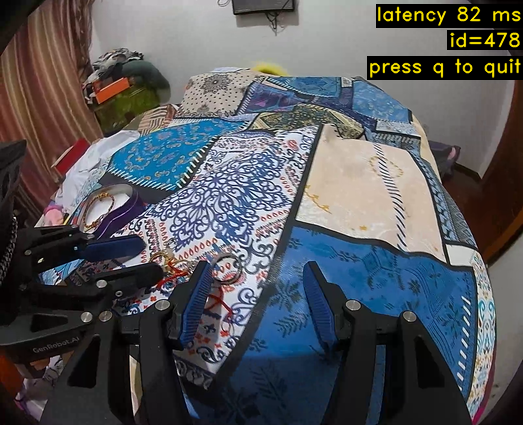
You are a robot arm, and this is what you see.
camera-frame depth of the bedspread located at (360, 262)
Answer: 12.7 cm
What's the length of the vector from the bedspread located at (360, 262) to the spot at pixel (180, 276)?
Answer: 12.8 cm
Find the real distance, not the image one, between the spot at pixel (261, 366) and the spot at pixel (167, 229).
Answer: 13.0 cm
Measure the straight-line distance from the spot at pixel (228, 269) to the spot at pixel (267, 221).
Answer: 4.8 cm
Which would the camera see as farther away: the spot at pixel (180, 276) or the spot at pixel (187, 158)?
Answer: the spot at pixel (187, 158)
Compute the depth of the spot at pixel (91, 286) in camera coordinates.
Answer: 8.7 cm
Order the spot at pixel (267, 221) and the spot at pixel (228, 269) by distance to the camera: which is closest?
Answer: the spot at pixel (228, 269)
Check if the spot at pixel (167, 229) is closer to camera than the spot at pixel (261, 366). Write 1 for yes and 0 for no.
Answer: 0
